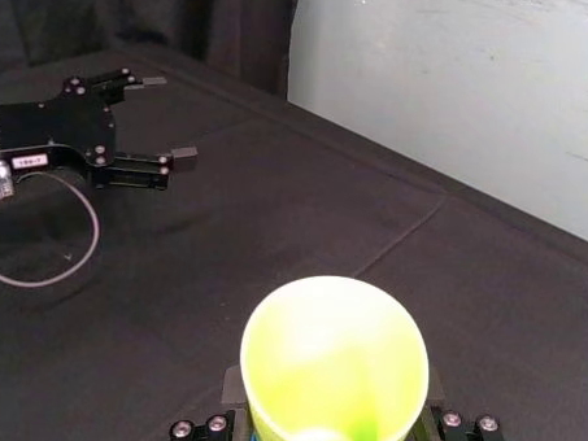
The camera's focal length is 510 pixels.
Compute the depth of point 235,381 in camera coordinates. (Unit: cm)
17.0 cm.

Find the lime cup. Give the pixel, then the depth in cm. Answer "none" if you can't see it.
335,376, 19.0 cm

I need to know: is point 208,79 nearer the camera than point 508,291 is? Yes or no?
No.

